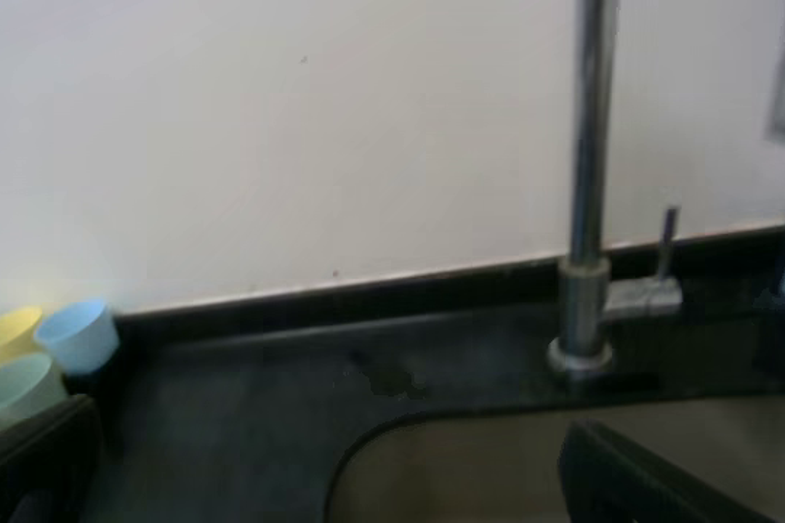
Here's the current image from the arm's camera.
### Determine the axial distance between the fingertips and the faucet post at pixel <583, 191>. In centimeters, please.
The along-axis distance from the fingertips to the faucet post at pixel <583, 191> works out to 26.1 centimeters.

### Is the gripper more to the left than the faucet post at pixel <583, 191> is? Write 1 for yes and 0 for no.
1

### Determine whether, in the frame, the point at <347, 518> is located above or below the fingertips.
The point at <347, 518> appears below the fingertips in the frame.

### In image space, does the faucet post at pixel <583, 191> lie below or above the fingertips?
In the image, the faucet post at pixel <583, 191> is above the fingertips.

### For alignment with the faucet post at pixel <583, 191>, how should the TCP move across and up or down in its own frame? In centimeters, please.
Aligning the claw with the faucet post at pixel <583, 191> in the gripper's frame takes 17.9 centimeters right and 4.2 centimeters down.

